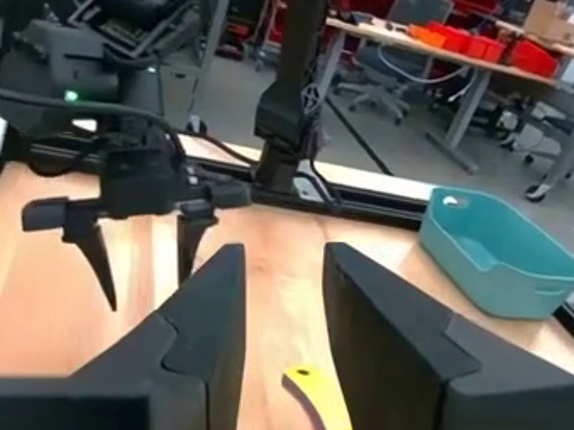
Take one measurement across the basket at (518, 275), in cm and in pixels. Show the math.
Real span ≈ 20.5 cm
Edges: (431, 202), (557, 307)
Apparent span = sqrt((557 - 431)^2 + (307 - 202)^2) = 164 px
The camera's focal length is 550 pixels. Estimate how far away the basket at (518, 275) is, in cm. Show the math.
Depth = focal length * real span / apparent span = 550 * 20.5 / 164 = 68.8 cm
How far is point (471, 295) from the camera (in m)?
0.67
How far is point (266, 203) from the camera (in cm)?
75.4
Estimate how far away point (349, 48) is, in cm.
399.5
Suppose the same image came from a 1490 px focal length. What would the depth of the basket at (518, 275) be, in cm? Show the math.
Depth = focal length * real span / apparent span = 1490 * 20.5 / 164 = 186.2 cm
